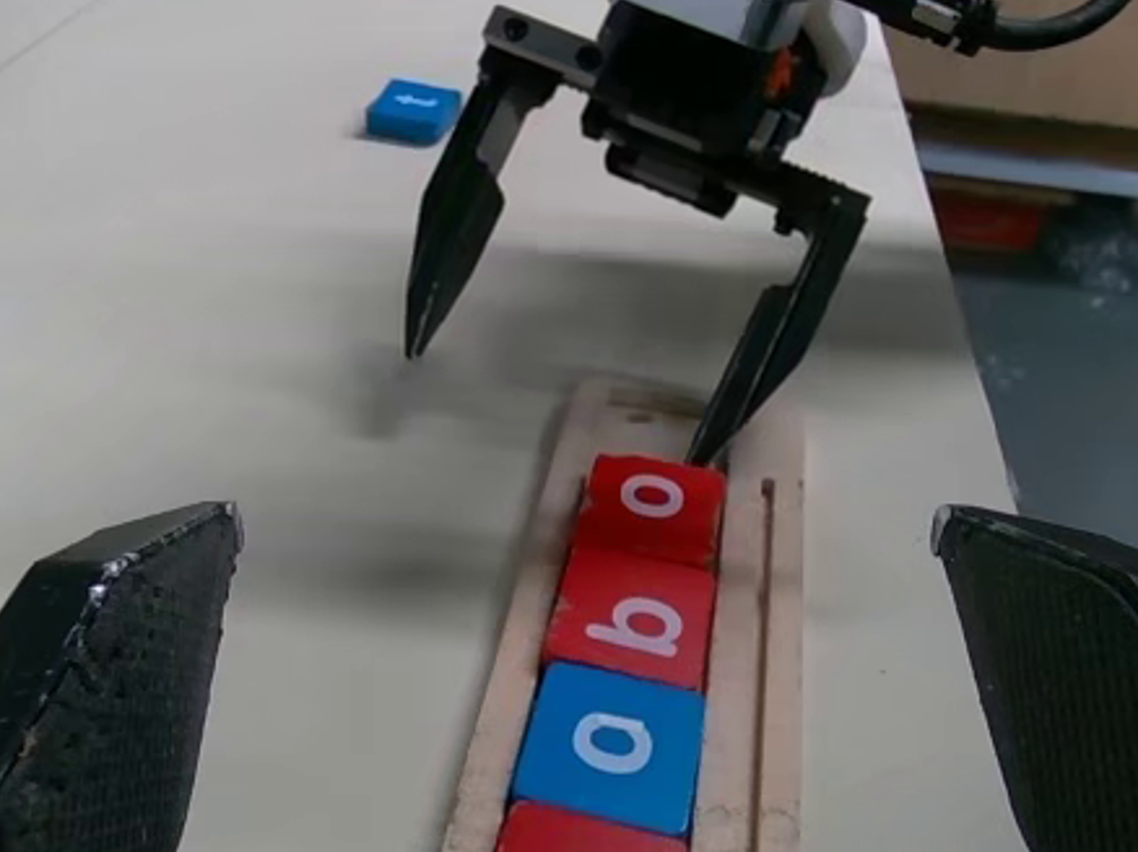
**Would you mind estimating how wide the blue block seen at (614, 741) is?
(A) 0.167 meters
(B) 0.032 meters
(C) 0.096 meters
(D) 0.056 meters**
B

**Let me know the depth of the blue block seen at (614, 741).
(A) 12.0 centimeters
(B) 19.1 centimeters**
B

